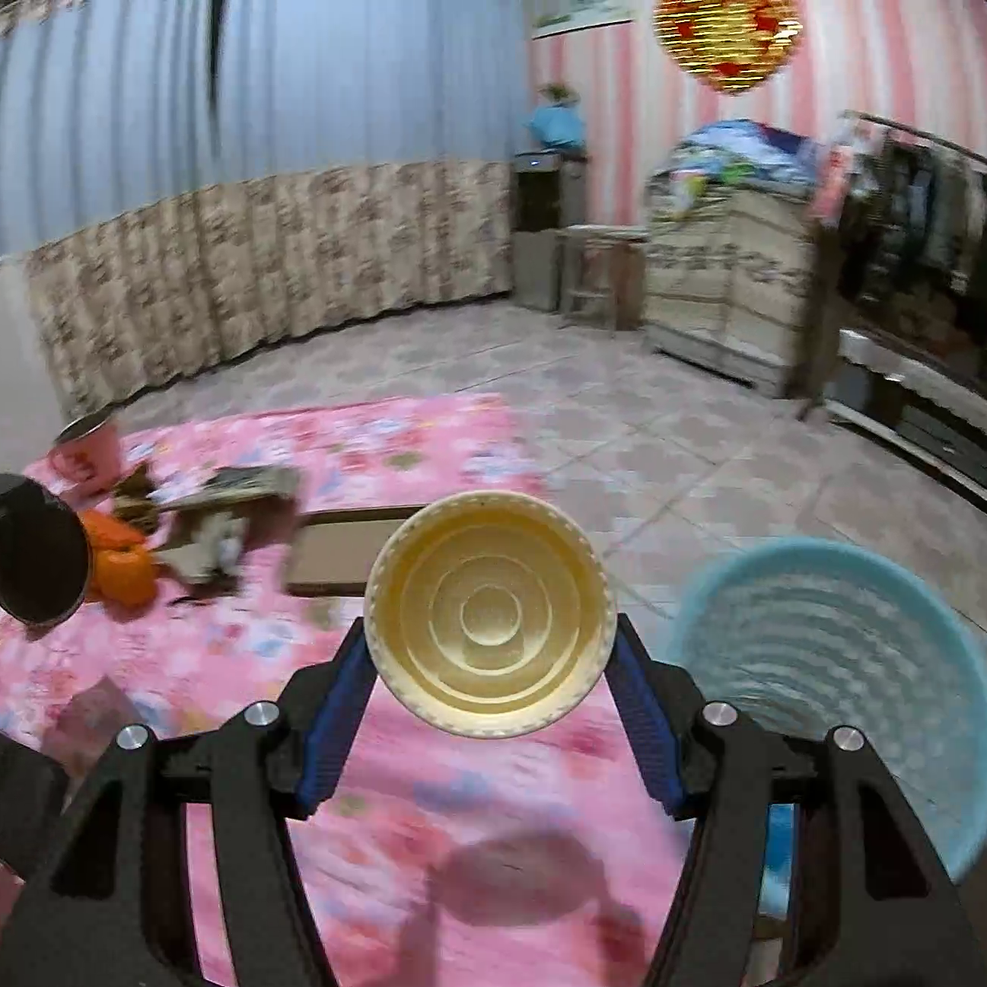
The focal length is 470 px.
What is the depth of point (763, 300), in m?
1.532
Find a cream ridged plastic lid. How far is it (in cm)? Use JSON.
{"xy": [487, 564], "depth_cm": 11.8}
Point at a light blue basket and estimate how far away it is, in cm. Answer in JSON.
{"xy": [845, 663], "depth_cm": 27.0}
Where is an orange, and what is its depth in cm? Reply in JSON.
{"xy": [122, 568], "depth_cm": 23.8}
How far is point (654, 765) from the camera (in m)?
0.071
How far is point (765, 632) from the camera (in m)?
0.294
